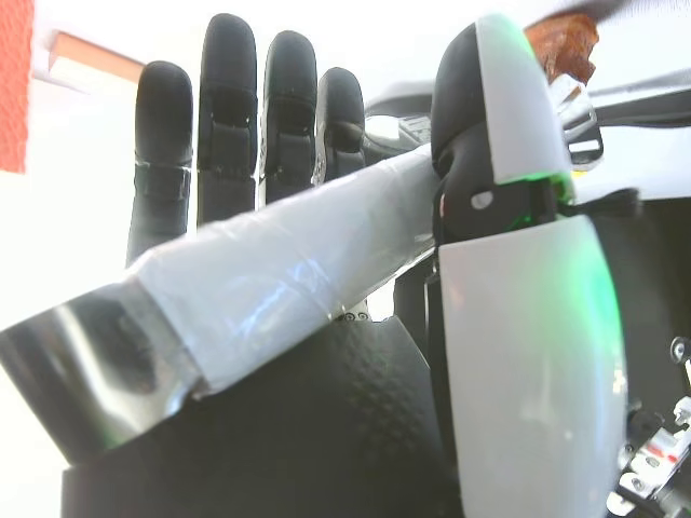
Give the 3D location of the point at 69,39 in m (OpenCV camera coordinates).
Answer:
(-0.156, -0.134, 0.180)

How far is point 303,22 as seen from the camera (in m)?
0.17

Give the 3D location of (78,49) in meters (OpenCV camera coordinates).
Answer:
(-0.153, -0.130, 0.183)

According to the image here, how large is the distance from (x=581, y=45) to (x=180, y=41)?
211 millimetres

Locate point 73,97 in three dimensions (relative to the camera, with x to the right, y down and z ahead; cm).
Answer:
(-20.4, -13.4, 24.3)

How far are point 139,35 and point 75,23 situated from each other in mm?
32

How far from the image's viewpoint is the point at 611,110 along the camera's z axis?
0.22m

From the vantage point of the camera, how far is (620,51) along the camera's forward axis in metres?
0.18

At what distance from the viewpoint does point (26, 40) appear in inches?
4.00

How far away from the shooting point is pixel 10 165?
0.10 meters

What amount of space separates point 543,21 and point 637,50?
2.58 inches

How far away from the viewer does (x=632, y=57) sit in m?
0.18

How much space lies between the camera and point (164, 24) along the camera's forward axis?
0.17 meters

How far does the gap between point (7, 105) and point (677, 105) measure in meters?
0.33

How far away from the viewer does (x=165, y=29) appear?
0.581 feet

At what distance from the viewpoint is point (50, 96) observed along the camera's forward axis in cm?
23.4
